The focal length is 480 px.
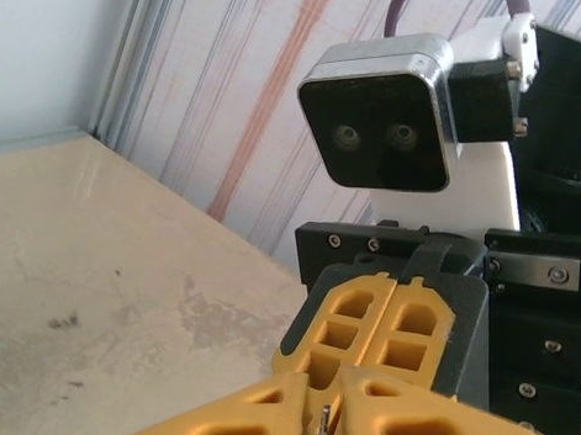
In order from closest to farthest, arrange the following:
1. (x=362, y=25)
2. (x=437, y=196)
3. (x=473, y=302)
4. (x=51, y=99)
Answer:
1. (x=473, y=302)
2. (x=437, y=196)
3. (x=362, y=25)
4. (x=51, y=99)

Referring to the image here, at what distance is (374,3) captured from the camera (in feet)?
2.173

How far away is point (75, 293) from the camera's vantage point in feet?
1.724

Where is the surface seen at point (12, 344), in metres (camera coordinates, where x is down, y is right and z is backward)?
(0.115, -0.250, -0.445)

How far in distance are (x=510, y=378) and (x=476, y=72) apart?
0.098 meters

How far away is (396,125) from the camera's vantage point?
13.4 centimetres

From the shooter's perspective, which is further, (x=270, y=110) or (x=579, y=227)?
(x=270, y=110)

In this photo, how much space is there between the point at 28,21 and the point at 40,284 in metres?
0.412

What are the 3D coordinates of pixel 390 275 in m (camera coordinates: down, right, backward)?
(0.018, 0.031, -0.147)

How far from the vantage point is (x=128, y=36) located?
31.55 inches

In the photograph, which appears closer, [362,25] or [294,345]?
[294,345]

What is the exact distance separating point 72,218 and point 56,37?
1.060 feet

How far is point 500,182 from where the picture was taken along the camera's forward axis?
15.0cm

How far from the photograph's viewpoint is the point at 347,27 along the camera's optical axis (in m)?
0.684

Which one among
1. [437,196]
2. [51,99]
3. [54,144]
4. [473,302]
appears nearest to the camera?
[473,302]

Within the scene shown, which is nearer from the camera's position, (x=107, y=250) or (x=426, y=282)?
(x=426, y=282)

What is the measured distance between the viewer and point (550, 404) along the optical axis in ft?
0.481

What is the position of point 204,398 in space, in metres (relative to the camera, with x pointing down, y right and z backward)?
(0.181, -0.086, -0.486)

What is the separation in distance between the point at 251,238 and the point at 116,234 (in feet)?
0.846

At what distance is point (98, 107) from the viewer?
0.871 meters

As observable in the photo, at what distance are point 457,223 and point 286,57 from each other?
61.7 cm

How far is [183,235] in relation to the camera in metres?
0.699

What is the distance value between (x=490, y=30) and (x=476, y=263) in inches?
2.78
